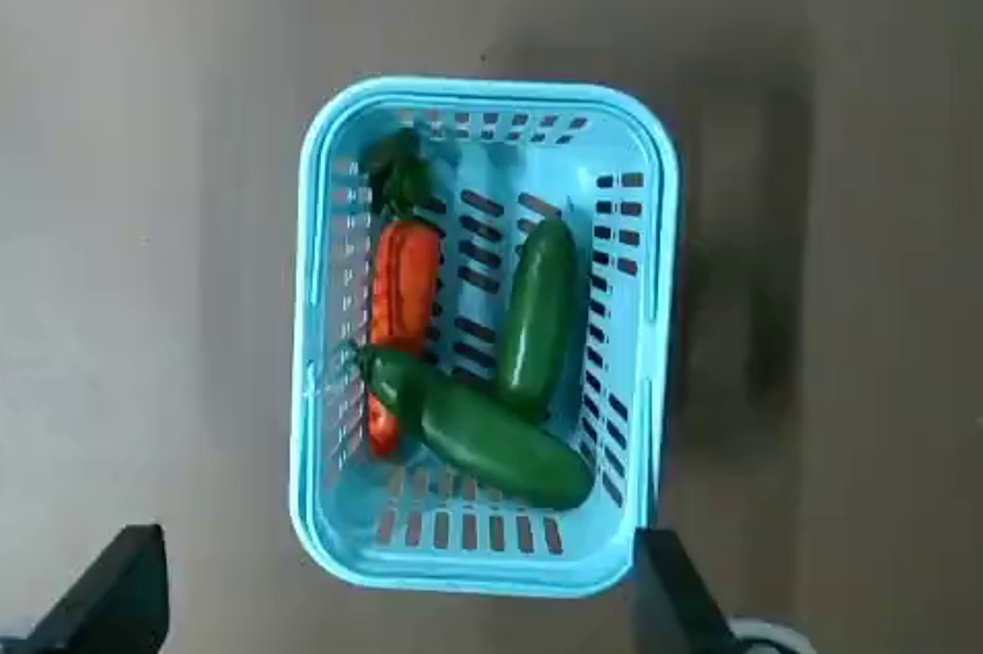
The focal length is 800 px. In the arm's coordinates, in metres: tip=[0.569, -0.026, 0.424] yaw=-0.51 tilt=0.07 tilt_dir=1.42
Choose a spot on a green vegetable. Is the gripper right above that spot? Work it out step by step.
Green vegetable: at (461, 422)
Where the gripper would land: (454, 302)
Offset right in the picture ≈ 0.005 m
Offset up in the picture ≈ -0.069 m
Picture right, in the arm's axes = (cos(yaw), sin(yaw)) = (cos(-0.51), sin(-0.51)) = (0.873, -0.488)
Picture up, in the arm's axes = (-sin(yaw), cos(yaw)) = (0.488, 0.873)
Move = offset right · picture right + offset up · picture up = 0.005 · (0.873, -0.488) + (-0.069) · (0.488, 0.873) = (-0.029, -0.063) m
Goal = tip + move = (0.569, -0.026) + (-0.029, -0.063) = (0.540, -0.089) m
Distance to move = √((-0.029)² + (-0.063)²) = 0.069 m
Lined up (within 0.02 m)? 0.069 ≥ 0.02, so no
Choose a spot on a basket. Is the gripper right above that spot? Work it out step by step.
Basket: at (521, 151)
Where the gripper would land: (454, 302)
Offset right in the picture ≈ 0.049 m
Offset up in the picture ≈ 0.107 m
Picture right, in the arm's axes = (cos(yaw), sin(yaw)) = (cos(-0.51), sin(-0.51)) = (0.873, -0.488)
Picture up, in the arm's axes = (-sin(yaw), cos(yaw)) = (0.488, 0.873)
Move = offset right · picture right + offset up · picture up = 0.049 · (0.873, -0.488) + 0.107 · (0.488, 0.873) = (0.095, 0.069) m
Goal = tip + move = (0.569, -0.026) + (0.095, 0.069) = (0.664, 0.043) m
Distance to move = √(0.095² + 0.069²) = 0.117 m
Lined up (within 0.02 m)? 0.117 ≥ 0.02, so no
